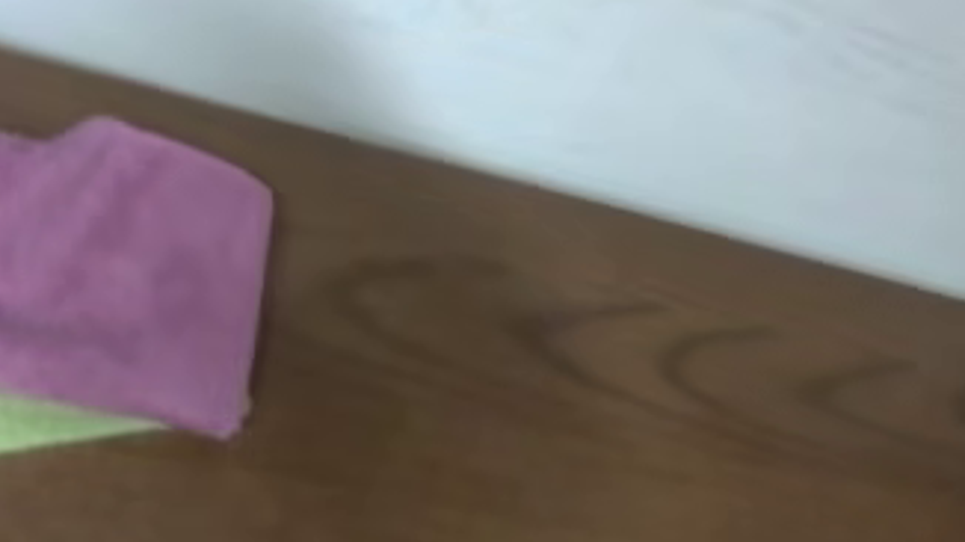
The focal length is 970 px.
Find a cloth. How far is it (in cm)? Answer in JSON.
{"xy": [69, 285], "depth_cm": 39.7}
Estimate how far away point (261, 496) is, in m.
0.459
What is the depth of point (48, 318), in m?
0.393
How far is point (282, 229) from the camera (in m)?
0.522
